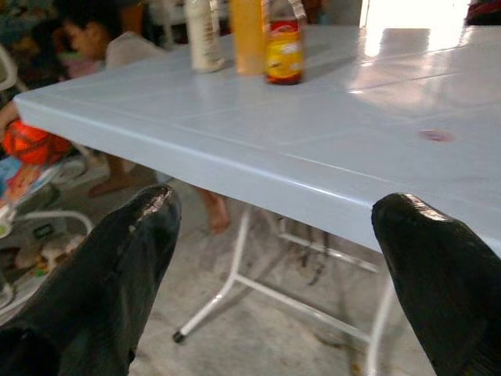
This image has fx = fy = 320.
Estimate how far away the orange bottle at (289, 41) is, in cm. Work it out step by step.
Actual size ≈ 4.5 cm
Edge pixels: (266, 41), (302, 42)
Size in pixels = √((302 - 266)² + (42 - 41)²) = 36 px
Distance = focal length × actual size / size in pixels = 320 × 4.5 / 36 = 40.0 cm
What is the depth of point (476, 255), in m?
0.06
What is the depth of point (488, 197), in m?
0.19
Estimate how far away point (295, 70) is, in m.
0.41
